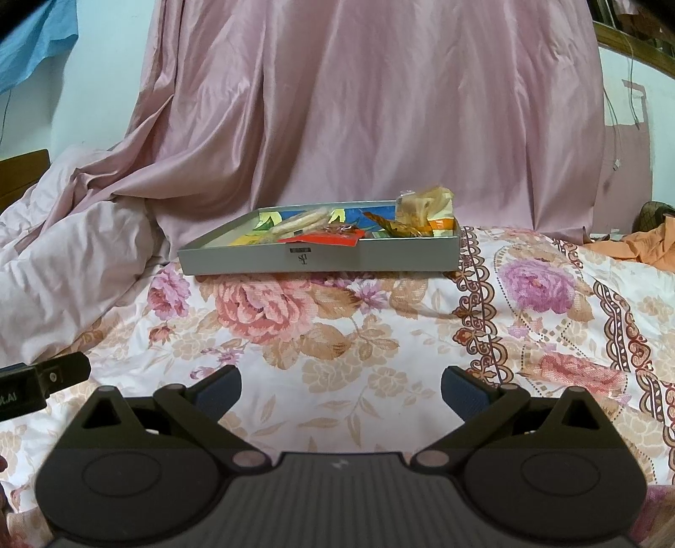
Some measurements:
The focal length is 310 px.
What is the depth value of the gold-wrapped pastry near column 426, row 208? 13.5 inches
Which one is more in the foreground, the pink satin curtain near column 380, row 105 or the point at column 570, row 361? the point at column 570, row 361
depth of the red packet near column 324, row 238 12.0 inches
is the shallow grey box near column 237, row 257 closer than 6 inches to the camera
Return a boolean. false
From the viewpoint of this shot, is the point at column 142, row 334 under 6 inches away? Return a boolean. false
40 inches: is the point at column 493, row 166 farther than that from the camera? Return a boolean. false
